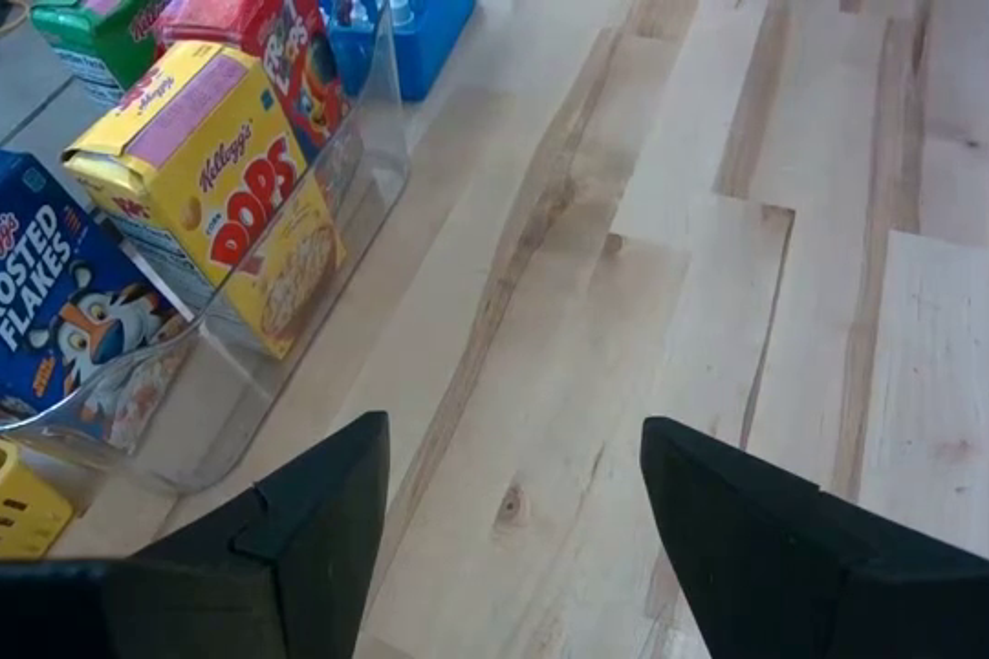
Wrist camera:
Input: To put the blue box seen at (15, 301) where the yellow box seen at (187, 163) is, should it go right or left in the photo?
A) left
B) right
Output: B
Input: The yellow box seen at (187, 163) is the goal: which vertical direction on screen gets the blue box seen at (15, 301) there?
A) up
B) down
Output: A
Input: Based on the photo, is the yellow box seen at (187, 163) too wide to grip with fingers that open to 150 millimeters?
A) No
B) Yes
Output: A
